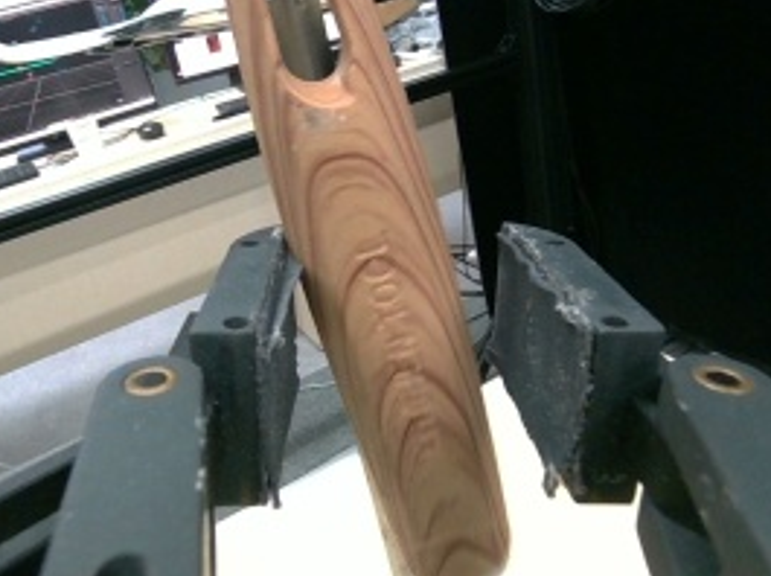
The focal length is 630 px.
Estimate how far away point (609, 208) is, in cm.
148.2
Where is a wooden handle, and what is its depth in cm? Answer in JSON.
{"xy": [336, 123], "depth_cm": 9.7}
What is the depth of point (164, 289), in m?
1.542
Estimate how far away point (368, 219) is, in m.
0.101
